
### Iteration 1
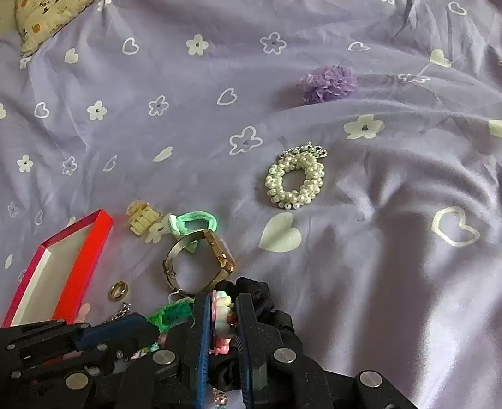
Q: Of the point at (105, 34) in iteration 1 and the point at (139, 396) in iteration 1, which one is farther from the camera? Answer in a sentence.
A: Between the point at (105, 34) in iteration 1 and the point at (139, 396) in iteration 1, the one that lies farther from the camera is the point at (105, 34) in iteration 1.

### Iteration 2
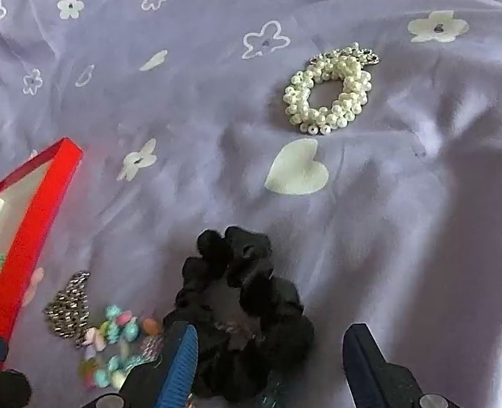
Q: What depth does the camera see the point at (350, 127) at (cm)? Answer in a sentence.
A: The range from the camera to the point at (350, 127) is 20.2 cm.
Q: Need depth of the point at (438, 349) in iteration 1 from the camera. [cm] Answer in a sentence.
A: Relative to the camera, the point at (438, 349) in iteration 1 sits at a depth of 10.2 cm.
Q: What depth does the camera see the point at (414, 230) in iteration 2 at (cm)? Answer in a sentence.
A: Seen from the camera, the point at (414, 230) in iteration 2 lies at a depth of 14.5 cm.
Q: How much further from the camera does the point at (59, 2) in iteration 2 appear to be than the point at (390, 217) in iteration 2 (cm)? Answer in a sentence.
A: The distance from the camera to the point at (59, 2) in iteration 2 exceeds that to the point at (390, 217) in iteration 2 by 31.3 cm.
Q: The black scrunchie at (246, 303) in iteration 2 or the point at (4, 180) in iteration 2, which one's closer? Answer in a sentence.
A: Between the point at (4, 180) in iteration 2 and the black scrunchie at (246, 303) in iteration 2, the one closer to the camera is the black scrunchie at (246, 303) in iteration 2.
